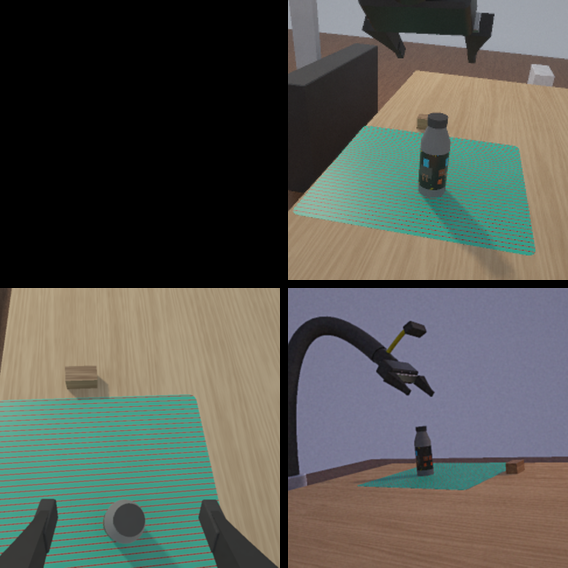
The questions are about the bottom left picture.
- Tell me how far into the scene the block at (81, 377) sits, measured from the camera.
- Looks like 40 cm.
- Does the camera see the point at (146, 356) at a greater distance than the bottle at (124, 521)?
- Yes.
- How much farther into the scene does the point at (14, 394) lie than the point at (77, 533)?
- Around 6 cm deeper.
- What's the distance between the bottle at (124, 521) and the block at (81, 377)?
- It comes to 25 cm.
